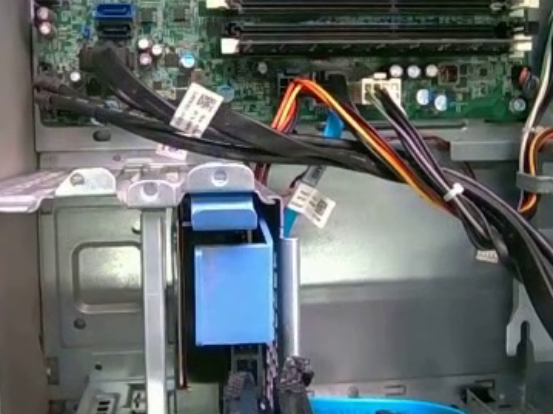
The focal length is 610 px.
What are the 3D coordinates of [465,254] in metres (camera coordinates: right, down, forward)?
(0.103, 0.025, 0.343)

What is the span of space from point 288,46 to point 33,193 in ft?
0.498

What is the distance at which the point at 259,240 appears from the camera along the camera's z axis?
6.63 inches

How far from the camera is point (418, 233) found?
0.338 metres

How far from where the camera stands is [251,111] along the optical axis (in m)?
0.295

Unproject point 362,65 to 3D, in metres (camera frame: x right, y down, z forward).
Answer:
(0.042, -0.069, 0.297)

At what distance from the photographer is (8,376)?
0.230m

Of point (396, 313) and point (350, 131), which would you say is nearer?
point (350, 131)

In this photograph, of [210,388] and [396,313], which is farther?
[396,313]

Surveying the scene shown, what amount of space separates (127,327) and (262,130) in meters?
0.143

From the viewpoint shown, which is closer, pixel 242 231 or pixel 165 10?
pixel 242 231

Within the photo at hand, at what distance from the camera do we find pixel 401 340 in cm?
34.3

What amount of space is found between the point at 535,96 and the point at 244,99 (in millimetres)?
147

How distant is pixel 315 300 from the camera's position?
1.090 feet

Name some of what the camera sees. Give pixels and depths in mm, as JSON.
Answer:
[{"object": "disk", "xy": [231, 285], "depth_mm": 161}]

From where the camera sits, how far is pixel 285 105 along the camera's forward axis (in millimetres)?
264

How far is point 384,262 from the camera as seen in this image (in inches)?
13.24

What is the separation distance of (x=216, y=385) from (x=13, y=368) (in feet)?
0.371
